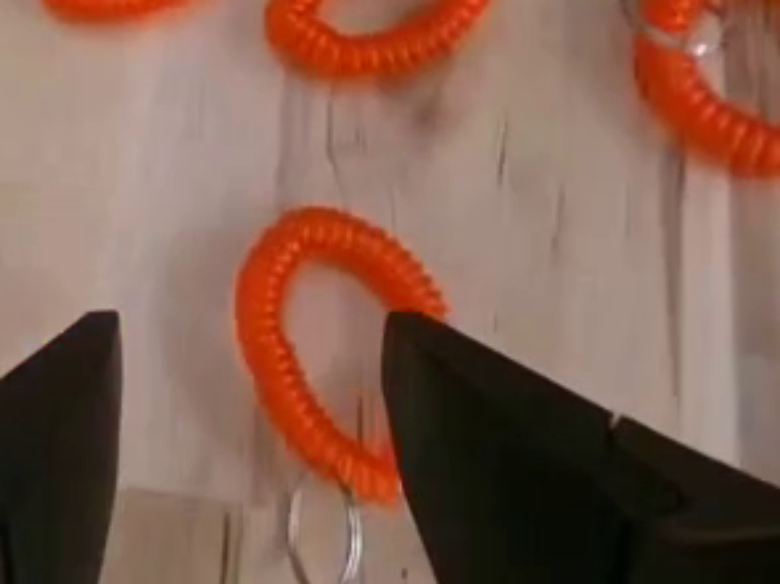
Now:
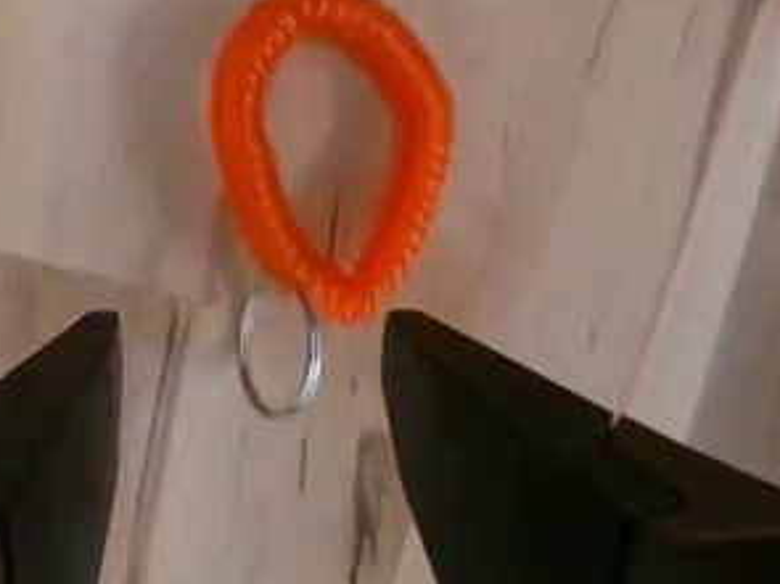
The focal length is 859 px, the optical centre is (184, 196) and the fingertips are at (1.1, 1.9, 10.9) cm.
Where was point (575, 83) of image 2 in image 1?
[545, 269]
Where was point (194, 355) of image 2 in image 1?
[248, 559]
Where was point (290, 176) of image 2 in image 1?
[313, 373]
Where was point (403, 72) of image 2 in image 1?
[394, 273]
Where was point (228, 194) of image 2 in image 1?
[260, 392]
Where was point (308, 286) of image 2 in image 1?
[339, 465]
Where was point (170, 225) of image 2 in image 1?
[216, 439]
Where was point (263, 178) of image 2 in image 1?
[289, 374]
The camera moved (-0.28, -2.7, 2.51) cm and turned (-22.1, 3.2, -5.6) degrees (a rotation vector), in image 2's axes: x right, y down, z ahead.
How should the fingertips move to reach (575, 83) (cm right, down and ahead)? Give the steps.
In image 1: (545, 269)
Lens distortion: small
Corrected for the turn = (545, 269) rotated by (22.1, -3.2, 5.6) degrees = (508, -34)
Disparity in y = -34 - 83 = -117 px
Pixels from centre = -34 - 196 = -230 px
Depth = (focal length × move down - pixels from centre × move ahead) / disparity = (859 × (-2.7) - (-230) × 2.51) / (-117) = (-2319.3 - (-577.3)) / (-117) = -1742 / (-117) = 14.9 cm
Right of the camera = (x - centre x) × depth / focal length = (575 - 184) × 14.9 / 859 = 6.8 cm
Down from the camera = (y - centre y) × depth / focal length = (83 - 196) × 14.9 / 859 = -2.0 cm
From the fingertips = (right, down, depth) - fingertips = (6.8, -2.0, 14.9) - (1.1, 1.9, 10.9) = (5.7, -3.9, 4.0) cm
If I closed now, would that point be between the fingertips? no
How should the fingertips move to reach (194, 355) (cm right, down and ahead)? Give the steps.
In image 1: (248, 559)
Lens distortion: small
Corrected for the turn = (248, 559) rotated by (22.1, -3.2, 5.6) degrees = (179, 210)
Disparity in y = 210 - 355 = -145 px
Pixels from centre = 210 - 196 = 14 px
Depth = (focal length × move down - pixels from centre × move ahead) / disparity = (859 × (-2.7) - 14 × 2.51) / (-145) = (-2319.3 - 35.14) / (-145) = -2354.44 / (-145) = 16.2 cm
Right of the camera = (x - centre x) × depth / focal length = (194 - 184) × 16.2 / 859 = 0.2 cm
Down from the camera = (y - centre y) × depth / focal length = (355 - 196) × 16.2 / 859 = 3.0 cm
From the fingertips = (right, down, depth) - fingertips = (0.2, 3.0, 16.2) - (1.1, 1.9, 10.9) = (-0.9, 1.1, 5.3) cm
If I closed now, would that point be between the fingertips? no
